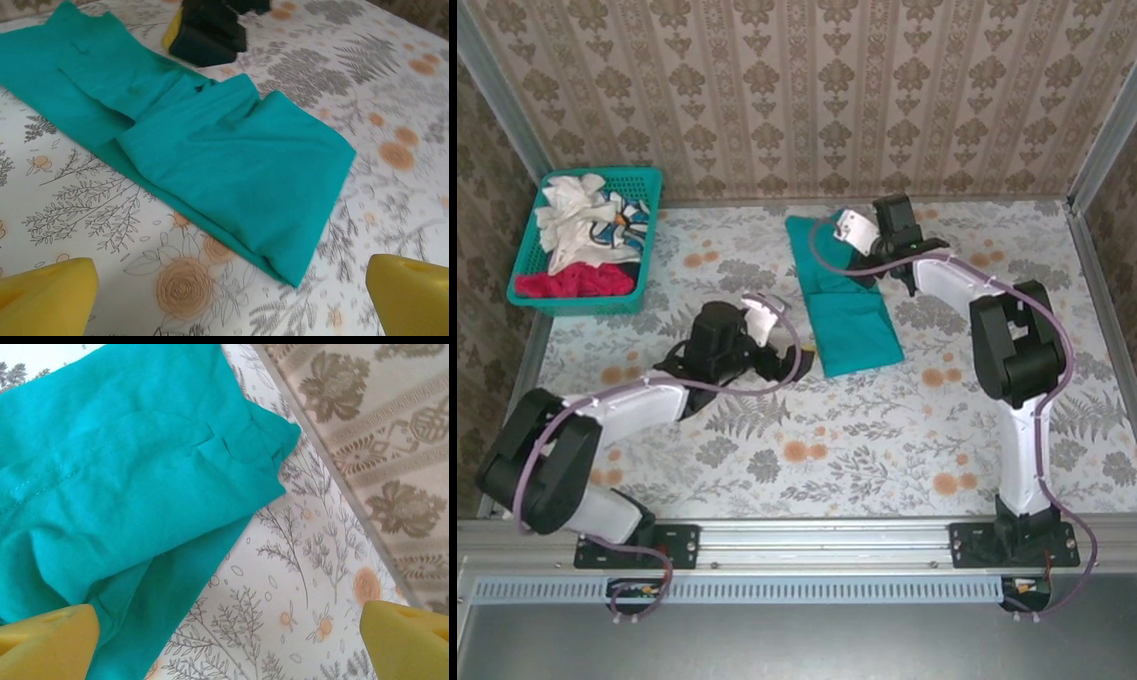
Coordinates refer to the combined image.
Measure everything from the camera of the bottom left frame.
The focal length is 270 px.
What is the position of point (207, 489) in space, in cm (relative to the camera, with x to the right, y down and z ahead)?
(-1.1, -1.3, 16.4)

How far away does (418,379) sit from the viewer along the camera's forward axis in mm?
213

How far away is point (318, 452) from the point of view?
0.279m

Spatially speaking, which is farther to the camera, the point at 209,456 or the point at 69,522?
the point at 209,456

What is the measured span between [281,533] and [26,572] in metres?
0.167

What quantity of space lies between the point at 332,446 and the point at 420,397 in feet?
0.285

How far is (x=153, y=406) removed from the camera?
17.1 centimetres

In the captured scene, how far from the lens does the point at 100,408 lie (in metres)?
0.157

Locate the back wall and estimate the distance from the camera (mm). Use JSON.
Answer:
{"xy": [378, 429], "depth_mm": 252}

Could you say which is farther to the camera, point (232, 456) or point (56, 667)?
point (232, 456)

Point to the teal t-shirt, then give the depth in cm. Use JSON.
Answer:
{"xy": [126, 477], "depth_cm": 14.6}

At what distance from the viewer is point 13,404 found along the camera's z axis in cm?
14.1

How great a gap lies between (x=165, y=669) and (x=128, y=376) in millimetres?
178

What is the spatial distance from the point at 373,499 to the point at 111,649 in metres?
0.278

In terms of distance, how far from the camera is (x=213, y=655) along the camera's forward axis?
0.172 m

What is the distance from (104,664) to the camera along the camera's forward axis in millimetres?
133

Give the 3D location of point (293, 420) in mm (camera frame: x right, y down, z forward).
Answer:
(62, -85, 255)

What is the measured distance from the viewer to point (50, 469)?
131 mm

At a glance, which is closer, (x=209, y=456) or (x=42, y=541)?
(x=42, y=541)
